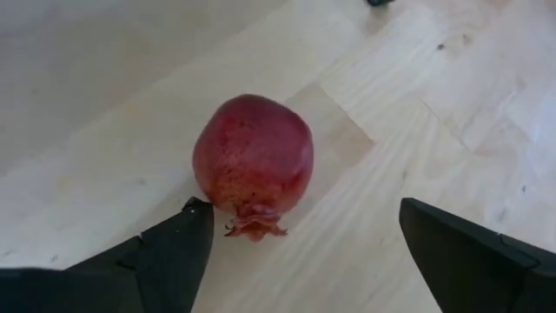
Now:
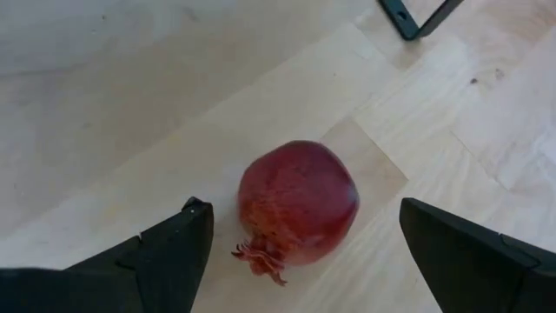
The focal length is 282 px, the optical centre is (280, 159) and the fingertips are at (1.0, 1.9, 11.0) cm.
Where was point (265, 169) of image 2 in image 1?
[218, 130]
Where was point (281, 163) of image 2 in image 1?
[232, 121]
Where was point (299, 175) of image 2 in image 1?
[253, 131]
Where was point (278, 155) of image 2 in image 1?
[227, 111]
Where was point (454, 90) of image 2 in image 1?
[422, 56]
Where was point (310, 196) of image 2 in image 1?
[265, 152]
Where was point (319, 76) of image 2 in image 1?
[283, 41]
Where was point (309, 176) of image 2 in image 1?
[264, 131]
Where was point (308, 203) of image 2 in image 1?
[263, 159]
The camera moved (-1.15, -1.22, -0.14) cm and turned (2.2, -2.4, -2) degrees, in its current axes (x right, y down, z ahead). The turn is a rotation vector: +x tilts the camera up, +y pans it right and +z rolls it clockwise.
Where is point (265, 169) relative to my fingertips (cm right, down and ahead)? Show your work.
Match in image 1: (218, 130)
Lens distortion: small
With the camera's turn undone = (218, 130) rotated by (-2.2, 2.4, 2) degrees = (231, 139)
Shift in x = 231 - 265 = -34 px
Pixels from centre = 231 - 280 = -49 px
Depth = (focal length * move right - pixels from centre * move ahead) / shift = (282 * (-1.15) - (-49) * (-0.14)) / (-34) = (-324.3 - 6.86) / (-34) = -331.16 / (-34) = 9.7 cm
Right of the camera = (x - centre x) * depth / focal length = (265 - 280) * 9.7 / 282 = -0.5 cm
Down from the camera = (y - centre y) * depth / focal length = (169 - 159) * 9.7 / 282 = 0.3 cm
From the fingertips = (right, down, depth) - fingertips = (-0.5, 0.3, 9.7) - (1.0, 1.9, 11.0) = (-1.5, -1.6, -1.3) cm
Between the fingers? no
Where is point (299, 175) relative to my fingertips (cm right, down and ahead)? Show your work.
Match in image 1: (253, 131)
Lens distortion: small
With the camera's turn undone = (253, 131) rotated by (-2.2, 2.4, 2) degrees = (266, 141)
Shift in y = 141 - 175 = -34 px
Pixels from centre = 141 - 159 = -18 px
Depth = (focal length * move down - pixels from centre * move ahead) / shift = (282 * (-1.22) - (-18) * (-0.14)) / (-34) = (-344.04 - 2.52) / (-34) = -346.56 / (-34) = 10.2 cm
Right of the camera = (x - centre x) * depth / focal length = (299 - 280) * 10.2 / 282 = 0.7 cm
Down from the camera = (y - centre y) * depth / focal length = (175 - 159) * 10.2 / 282 = 0.6 cm
From the fingertips = (right, down, depth) - fingertips = (0.7, 0.6, 10.2) - (1.0, 1.9, 11.0) = (-0.3, -1.3, -0.8) cm
Between the fingers? maybe
